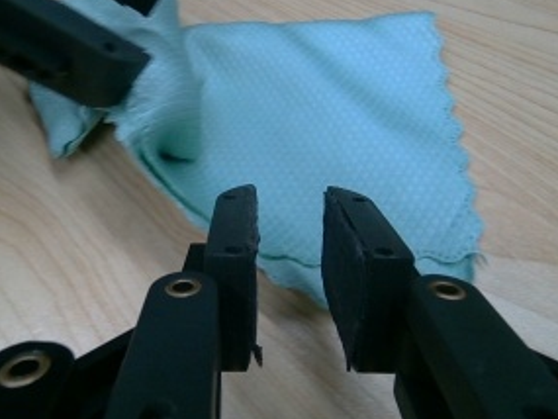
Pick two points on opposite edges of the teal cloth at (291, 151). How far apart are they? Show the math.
Physical size ≈ 15.3 cm
Edges: (48, 133), (466, 165)
Size in pixels = sqrt((466 - 48)^2 + (165 - 133)^2) = 419 px
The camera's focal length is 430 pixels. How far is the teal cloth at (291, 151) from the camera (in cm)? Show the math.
Depth = focal length * physical size / size in pixels = 430 * 15.3 / 419 = 15.7 cm
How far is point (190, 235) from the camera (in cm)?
14.1
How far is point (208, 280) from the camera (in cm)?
7.1
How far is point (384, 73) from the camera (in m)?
0.171
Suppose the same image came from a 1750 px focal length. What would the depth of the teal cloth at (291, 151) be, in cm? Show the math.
Depth = focal length * physical size / size in pixels = 1750 * 15.3 / 419 = 63.9 cm
